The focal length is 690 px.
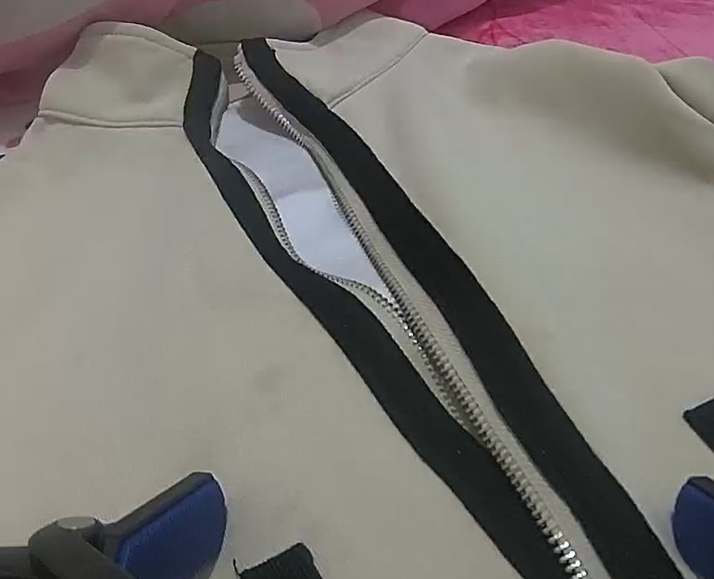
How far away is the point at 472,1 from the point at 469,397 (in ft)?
1.124

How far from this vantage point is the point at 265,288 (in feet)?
0.662

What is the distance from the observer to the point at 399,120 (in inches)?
11.27

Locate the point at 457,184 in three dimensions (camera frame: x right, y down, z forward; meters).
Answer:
(0.035, -0.037, 0.244)

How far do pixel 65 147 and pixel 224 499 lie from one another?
0.653 ft

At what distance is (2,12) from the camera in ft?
0.922

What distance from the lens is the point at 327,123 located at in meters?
0.292

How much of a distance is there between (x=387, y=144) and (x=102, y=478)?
17.4 centimetres

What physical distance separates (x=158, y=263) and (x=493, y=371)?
0.110 metres

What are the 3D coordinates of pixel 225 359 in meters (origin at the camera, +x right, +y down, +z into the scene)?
(-0.034, 0.018, 0.179)

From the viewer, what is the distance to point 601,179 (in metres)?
0.255

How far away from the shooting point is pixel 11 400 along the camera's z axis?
167mm

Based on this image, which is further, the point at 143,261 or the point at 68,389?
the point at 143,261

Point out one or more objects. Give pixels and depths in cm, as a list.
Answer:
- jacket (93, 320): 19.2 cm
- bed (686, 15): 53.3 cm

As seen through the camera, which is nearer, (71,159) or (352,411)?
(352,411)

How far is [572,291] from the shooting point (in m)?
0.198

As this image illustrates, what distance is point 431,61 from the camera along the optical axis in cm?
33.3

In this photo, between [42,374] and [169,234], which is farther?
[169,234]
